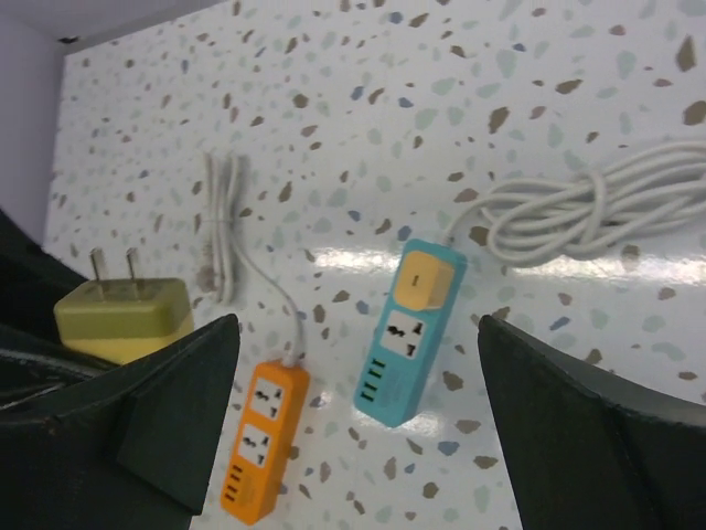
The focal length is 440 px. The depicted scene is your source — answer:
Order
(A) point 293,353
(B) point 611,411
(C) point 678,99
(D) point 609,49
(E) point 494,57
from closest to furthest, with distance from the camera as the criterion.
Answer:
(B) point 611,411
(C) point 678,99
(D) point 609,49
(E) point 494,57
(A) point 293,353

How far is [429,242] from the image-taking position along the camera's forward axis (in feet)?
1.296

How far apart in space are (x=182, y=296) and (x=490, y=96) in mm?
326

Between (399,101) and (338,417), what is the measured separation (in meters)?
0.314

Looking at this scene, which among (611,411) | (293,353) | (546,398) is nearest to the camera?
(611,411)

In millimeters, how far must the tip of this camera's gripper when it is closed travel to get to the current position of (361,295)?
274

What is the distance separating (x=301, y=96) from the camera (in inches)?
18.74

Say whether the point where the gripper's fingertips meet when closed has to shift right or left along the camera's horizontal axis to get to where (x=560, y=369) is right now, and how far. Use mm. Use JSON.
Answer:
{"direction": "right", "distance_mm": 45}

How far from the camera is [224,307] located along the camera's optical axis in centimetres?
50.4

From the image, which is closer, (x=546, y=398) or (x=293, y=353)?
(x=546, y=398)

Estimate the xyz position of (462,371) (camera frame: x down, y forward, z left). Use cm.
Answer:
(8.6, 37.2, -8.7)

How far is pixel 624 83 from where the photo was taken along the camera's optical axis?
331mm

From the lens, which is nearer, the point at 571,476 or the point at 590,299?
the point at 571,476

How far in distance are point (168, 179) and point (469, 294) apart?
1.378ft

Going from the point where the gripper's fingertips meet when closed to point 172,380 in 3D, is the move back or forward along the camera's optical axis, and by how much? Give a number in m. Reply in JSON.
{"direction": "back", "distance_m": 0.052}

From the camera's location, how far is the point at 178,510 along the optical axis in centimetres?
10.0

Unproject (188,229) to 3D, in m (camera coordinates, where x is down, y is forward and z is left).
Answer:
(-0.053, 0.542, 0.218)

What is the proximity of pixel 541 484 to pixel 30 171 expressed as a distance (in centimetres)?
88.9

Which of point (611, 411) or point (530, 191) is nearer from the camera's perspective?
point (611, 411)

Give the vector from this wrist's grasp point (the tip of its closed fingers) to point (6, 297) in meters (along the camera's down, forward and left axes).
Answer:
(-0.008, 0.021, 0.140)

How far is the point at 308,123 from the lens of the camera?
468 mm

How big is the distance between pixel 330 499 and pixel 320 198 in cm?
30.1

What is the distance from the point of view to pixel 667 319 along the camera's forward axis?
0.308 meters

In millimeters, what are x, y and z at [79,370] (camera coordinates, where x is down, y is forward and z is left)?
(35, 153, 101)

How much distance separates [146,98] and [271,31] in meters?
0.224

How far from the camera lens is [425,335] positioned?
35.9 centimetres

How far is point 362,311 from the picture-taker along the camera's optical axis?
1.381 feet
